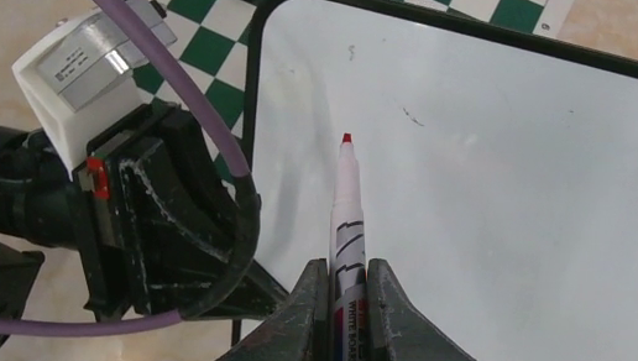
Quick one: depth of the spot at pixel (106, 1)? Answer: About 7.2 in from the camera.
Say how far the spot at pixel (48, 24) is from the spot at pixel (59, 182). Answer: About 11.3 in, straight-line.
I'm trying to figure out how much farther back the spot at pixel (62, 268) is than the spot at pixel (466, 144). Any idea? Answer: Around 8.5 in, I think.
